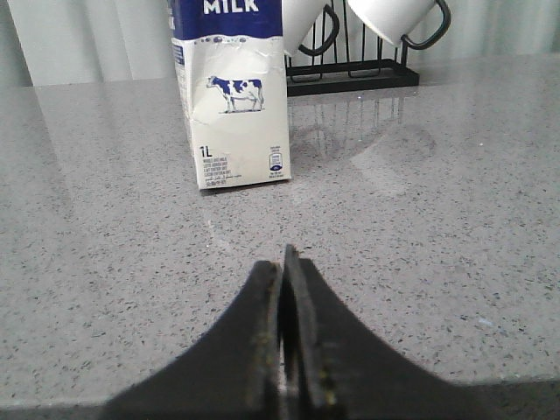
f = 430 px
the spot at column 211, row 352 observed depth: 7.1 cm
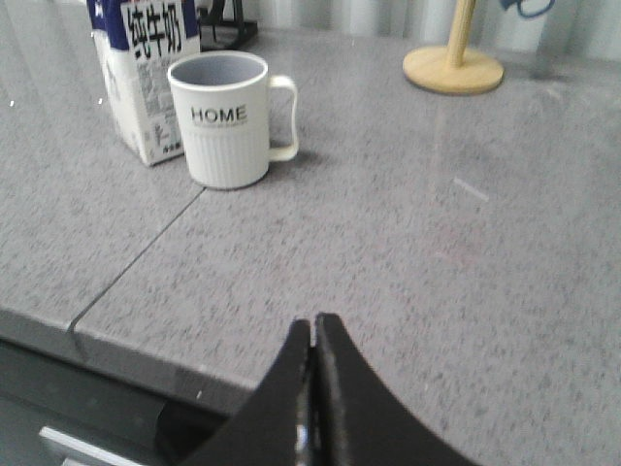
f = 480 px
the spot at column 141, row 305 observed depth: 32.7 cm
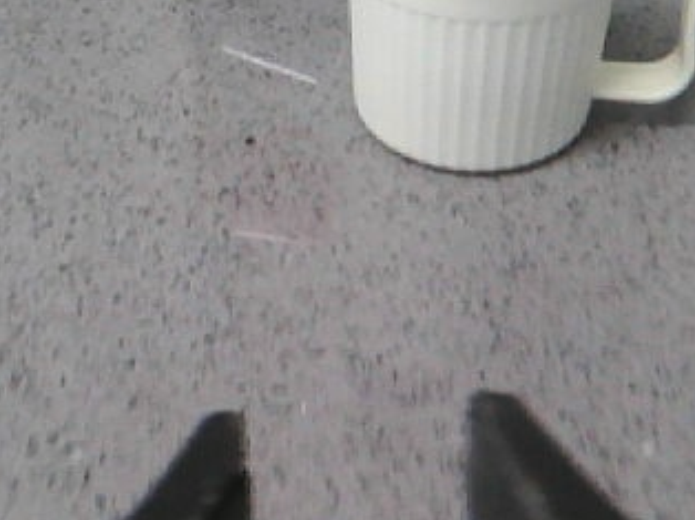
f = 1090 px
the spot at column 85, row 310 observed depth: 28.8 cm
